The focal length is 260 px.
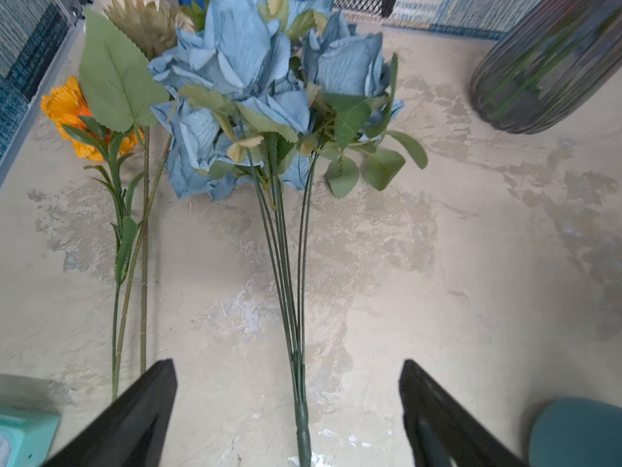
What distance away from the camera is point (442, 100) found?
326 mm

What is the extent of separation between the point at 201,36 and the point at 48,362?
25.3 cm

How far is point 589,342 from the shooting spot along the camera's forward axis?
26.0 centimetres

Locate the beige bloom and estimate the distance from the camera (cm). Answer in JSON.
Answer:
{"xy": [149, 20], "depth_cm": 23.1}

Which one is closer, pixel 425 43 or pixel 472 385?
pixel 472 385

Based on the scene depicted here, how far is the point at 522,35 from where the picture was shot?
0.265m

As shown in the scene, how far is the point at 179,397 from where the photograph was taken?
19.7cm

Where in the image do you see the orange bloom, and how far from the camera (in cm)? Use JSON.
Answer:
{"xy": [67, 109], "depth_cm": 20.5}

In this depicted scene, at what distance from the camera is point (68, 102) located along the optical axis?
0.659ft

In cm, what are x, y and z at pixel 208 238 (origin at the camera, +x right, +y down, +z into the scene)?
(-9.7, 0.4, 23.7)

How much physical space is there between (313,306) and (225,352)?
0.082 meters

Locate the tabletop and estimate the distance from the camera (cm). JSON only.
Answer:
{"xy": [491, 283], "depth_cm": 26.3}

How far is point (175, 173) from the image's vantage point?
0.214m

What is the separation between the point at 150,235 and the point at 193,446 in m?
0.164

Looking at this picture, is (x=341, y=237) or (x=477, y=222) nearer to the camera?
(x=341, y=237)

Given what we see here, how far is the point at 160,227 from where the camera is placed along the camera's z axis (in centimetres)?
23.3

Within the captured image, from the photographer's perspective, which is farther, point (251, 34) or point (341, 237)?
point (341, 237)

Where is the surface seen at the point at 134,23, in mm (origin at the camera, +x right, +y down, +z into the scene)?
(-171, -190, 231)

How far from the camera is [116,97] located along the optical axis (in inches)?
8.64

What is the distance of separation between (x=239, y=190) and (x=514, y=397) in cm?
29.0
